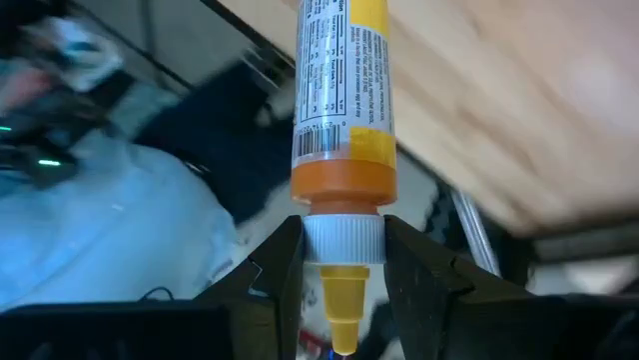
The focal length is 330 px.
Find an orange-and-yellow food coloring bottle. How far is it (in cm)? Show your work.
Location: (341, 91)
Edges: (292, 177), (395, 177)
Apparent size = 395 - 292 = 103 px
Real size ≈ 3.3 cm
Depth = focal length · real size / apparent size = 330 · 3.3 / 103 = 10.6 cm
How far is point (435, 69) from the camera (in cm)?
35.6
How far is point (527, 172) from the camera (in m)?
0.390
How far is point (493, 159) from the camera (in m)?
0.402
